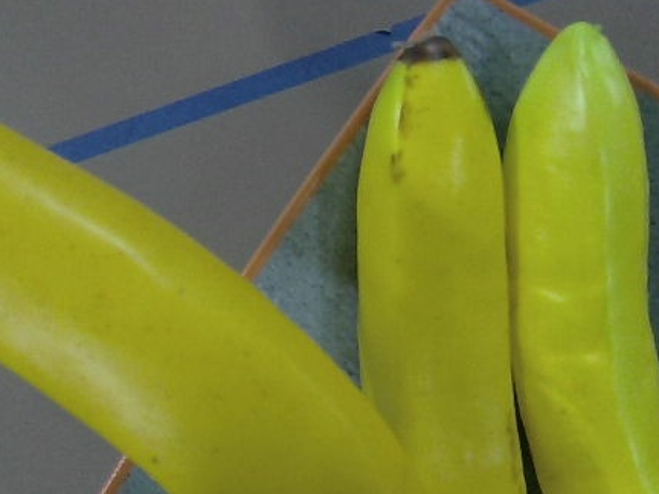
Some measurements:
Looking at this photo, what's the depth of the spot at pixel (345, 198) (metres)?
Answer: Maybe 0.206m.
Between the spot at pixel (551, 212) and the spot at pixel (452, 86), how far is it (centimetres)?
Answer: ~4.1cm
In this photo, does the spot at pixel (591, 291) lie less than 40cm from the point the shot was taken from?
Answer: Yes.
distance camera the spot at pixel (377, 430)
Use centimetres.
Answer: Depth: 11.6cm.
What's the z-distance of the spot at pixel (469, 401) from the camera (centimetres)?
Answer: Close to 17.6cm.
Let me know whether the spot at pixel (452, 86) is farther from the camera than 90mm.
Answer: Yes.
